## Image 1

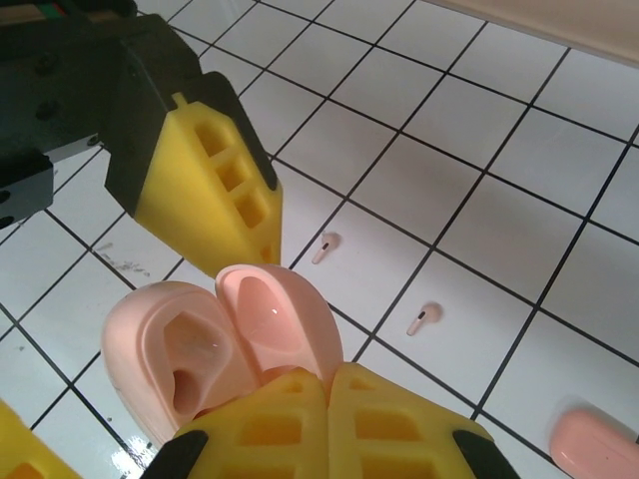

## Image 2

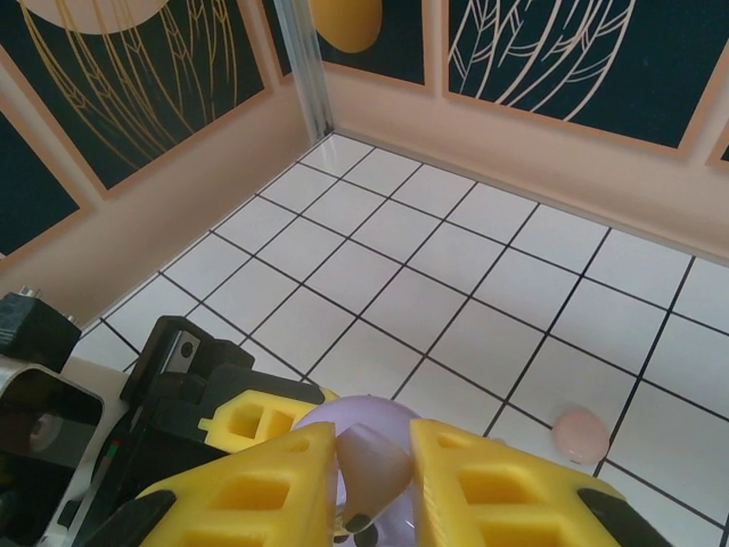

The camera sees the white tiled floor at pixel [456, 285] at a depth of 57.5 centimeters.
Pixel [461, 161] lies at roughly 72.7 centimeters from the camera.
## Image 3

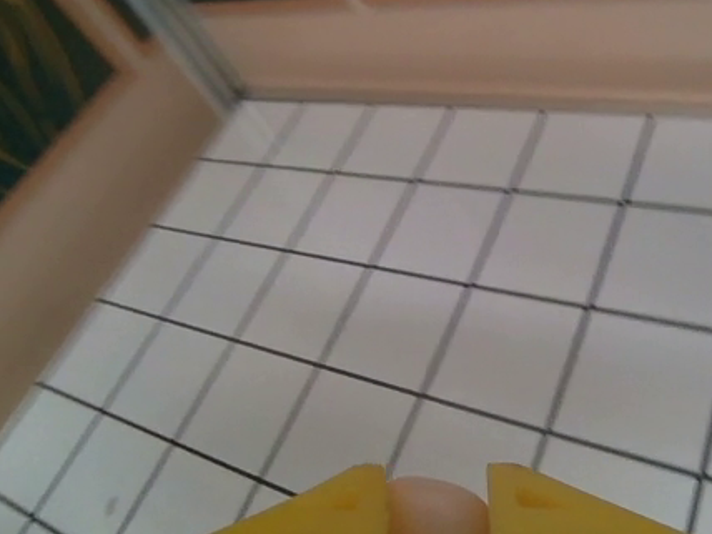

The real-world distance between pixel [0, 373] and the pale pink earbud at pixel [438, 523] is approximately 74.2 centimeters.
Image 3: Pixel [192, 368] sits 61.4 centimeters from the camera.
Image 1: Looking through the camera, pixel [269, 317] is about 8.9 centimeters away.
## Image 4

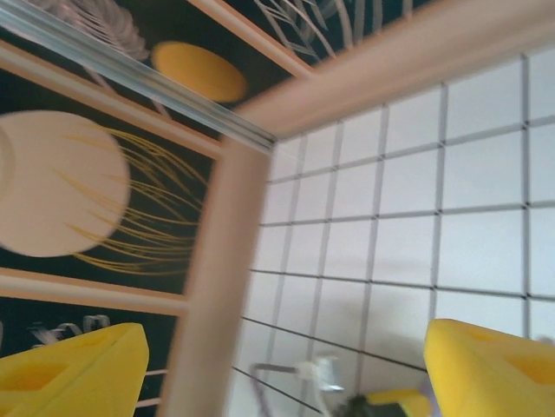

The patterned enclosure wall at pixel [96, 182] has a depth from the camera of 63.0 centimeters.
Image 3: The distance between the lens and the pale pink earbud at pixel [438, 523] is 9.2 centimeters.
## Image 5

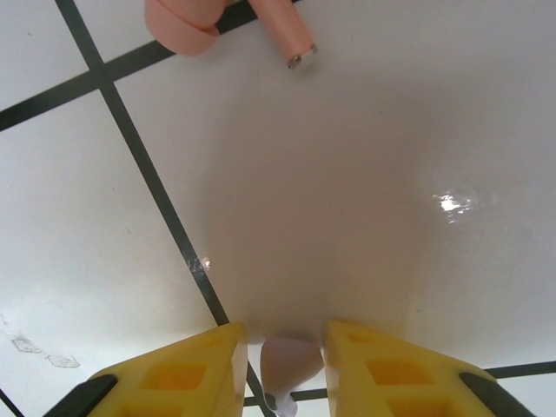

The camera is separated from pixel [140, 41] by 6.9 centimeters.
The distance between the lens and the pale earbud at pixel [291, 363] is 9.0 centimeters.
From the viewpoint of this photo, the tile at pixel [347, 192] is 7.5 centimeters away.
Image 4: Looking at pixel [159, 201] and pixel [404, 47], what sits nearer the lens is pixel [404, 47].
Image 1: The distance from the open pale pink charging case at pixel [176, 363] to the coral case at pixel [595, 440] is 30.9 centimeters.
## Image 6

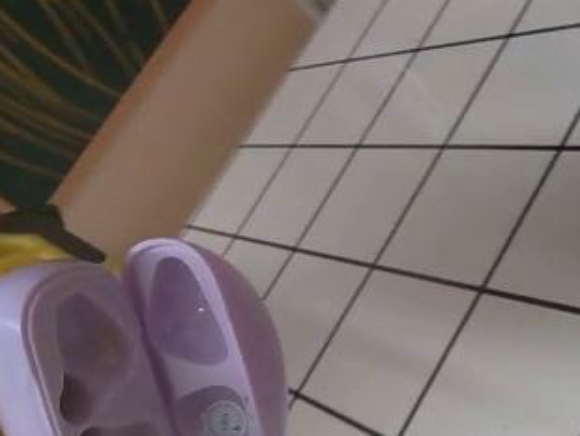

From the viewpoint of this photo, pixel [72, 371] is 11.4 centimeters away.
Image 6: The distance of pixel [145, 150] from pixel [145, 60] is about 9.2 centimeters.
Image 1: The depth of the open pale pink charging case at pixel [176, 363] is 8.7 centimeters.
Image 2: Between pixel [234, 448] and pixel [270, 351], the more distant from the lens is pixel [270, 351].
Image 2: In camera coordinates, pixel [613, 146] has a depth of 56.0 centimeters.
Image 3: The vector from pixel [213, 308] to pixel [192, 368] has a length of 6.3 centimeters.
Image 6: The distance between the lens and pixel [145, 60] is 79.5 centimeters.
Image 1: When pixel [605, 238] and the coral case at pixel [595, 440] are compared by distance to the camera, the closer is the coral case at pixel [595, 440].
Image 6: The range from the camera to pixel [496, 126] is 49.7 centimeters.
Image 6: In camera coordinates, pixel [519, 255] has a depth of 41.1 centimeters.
